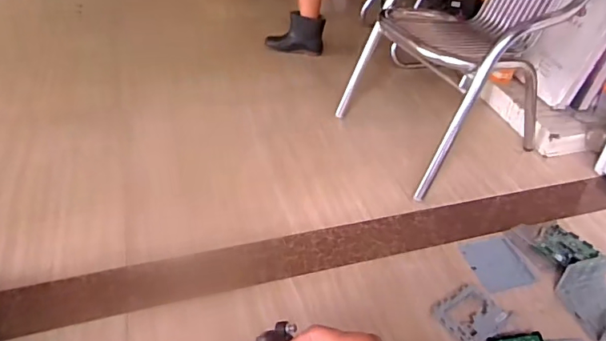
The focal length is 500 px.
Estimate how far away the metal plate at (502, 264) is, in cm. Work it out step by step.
Endpoints: (460, 246), (535, 280)
Real size ≈ 21.3 cm
Apparent size = √((535 − 460)² + (280 − 246)²) = 82 px
Distance = focal length × real size / apparent size = 500 × 21.3 / 82 = 129.9 cm
